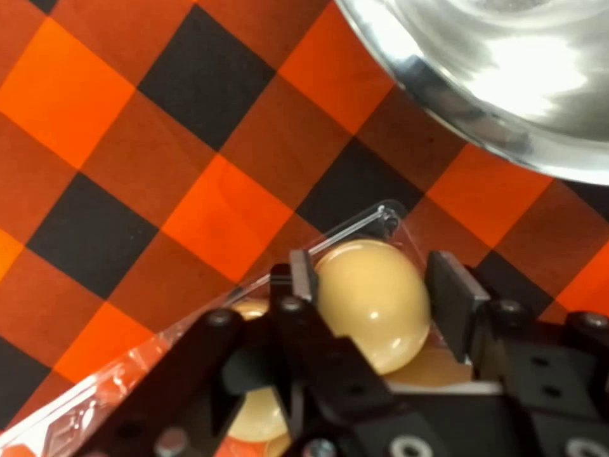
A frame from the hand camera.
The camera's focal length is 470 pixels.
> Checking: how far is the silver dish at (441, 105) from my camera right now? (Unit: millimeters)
119 mm
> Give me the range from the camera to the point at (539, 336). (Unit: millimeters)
114 mm
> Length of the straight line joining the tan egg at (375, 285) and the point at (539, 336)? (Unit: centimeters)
5 cm
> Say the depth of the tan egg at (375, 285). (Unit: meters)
0.15 m
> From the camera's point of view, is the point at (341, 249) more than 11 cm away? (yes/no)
yes
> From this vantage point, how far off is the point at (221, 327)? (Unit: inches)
4 in
